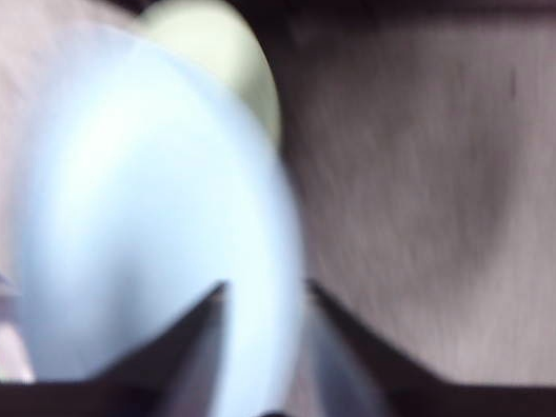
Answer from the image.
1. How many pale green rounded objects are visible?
One
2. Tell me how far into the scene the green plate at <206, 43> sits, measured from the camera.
314 mm.
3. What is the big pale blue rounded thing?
It looks like a plate or shallow dish.
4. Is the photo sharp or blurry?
Very blurry
